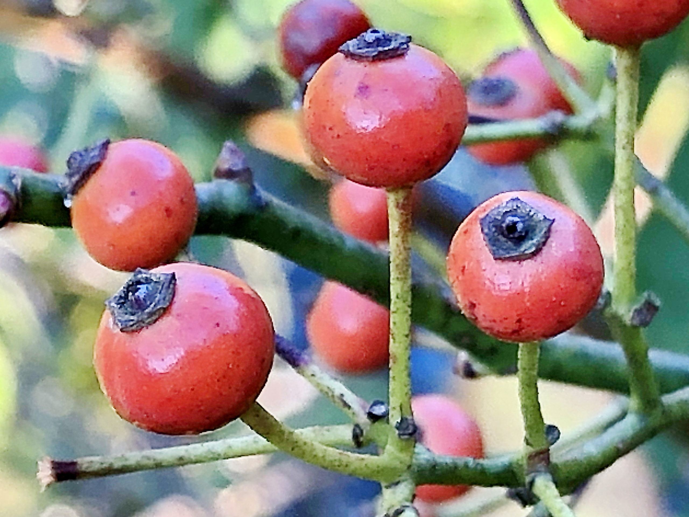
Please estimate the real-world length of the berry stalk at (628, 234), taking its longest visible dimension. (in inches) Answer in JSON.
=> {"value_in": 0.7}
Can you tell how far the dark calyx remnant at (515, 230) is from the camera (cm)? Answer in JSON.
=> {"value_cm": 6.9}
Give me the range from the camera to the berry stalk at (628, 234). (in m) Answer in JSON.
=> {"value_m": 0.082}
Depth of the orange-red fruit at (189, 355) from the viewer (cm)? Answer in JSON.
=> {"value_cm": 6.9}
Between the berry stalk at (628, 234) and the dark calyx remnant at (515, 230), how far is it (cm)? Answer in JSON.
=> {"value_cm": 1.5}
